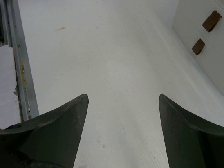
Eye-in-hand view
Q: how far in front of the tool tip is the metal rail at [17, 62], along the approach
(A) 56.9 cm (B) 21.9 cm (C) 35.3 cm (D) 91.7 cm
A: (B) 21.9 cm
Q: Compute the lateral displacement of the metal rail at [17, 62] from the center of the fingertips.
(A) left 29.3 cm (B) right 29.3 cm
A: (A) left 29.3 cm
